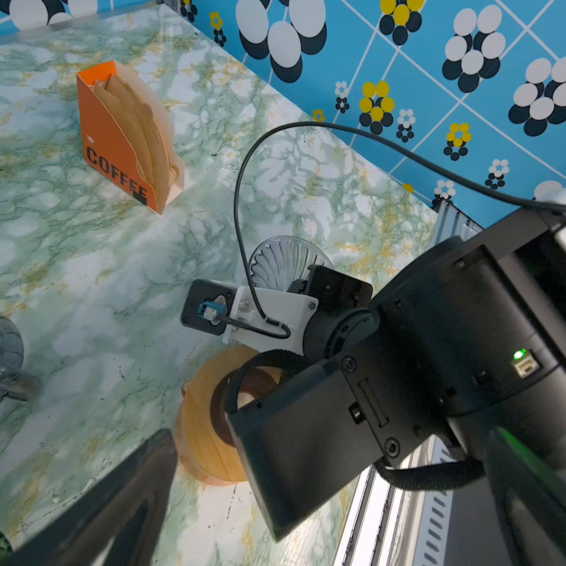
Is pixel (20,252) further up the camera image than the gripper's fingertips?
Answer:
yes
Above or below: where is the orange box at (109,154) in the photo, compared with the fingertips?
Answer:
above
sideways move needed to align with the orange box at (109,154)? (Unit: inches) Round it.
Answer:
left 10
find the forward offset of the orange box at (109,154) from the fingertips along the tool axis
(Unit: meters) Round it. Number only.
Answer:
0.34
